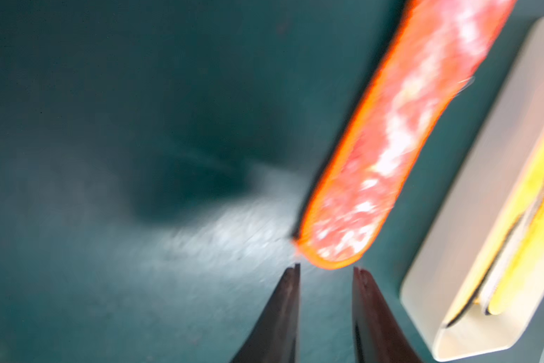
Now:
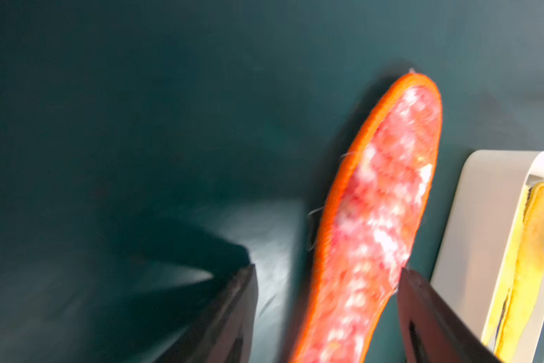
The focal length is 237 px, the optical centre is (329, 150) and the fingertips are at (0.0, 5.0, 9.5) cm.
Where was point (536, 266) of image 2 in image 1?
out of view
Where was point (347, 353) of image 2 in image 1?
[414, 115]
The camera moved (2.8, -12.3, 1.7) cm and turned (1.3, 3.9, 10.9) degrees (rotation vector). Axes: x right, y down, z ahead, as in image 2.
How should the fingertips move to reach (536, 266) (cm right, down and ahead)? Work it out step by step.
Same point in image 1: out of view, so can't triangulate
Depth ≈ 22.9 cm
Right of the camera ≈ 20.1 cm
Down from the camera ≈ 10.6 cm
Offset = (right, down, depth) - fingertips = (20.1, 10.6, 22.9) - (0.0, 5.0, 9.5) = (20.1, 5.6, 13.4) cm
Between the fingers? no
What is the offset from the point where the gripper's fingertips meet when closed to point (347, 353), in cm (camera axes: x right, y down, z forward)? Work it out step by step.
Same point in image 1: (414, 115)
Lens distortion: small
With the camera's turn undone = (414, 115) rotated by (-1.3, -3.9, -10.9) degrees = (389, 108)
Parallax in y = 108 - 353 = -245 px
Pixels from centre = 108 - 150 = -42 px
Depth = (focal length * move down - pixels from centre * move ahead) / parallax = (237 * (-12.3) - (-42) * 1.7) / (-245) = (-2915.1 - (-71.4)) / (-245) = -2843.7 / (-245) = 11.6 cm
Right of the camera ≈ 0.9 cm
Down from the camera ≈ 9.3 cm
Offset = (right, down, depth) - fingertips = (0.9, 9.3, 11.6) - (0.0, 5.0, 9.5) = (0.9, 4.3, 2.1) cm
Between the fingers? no
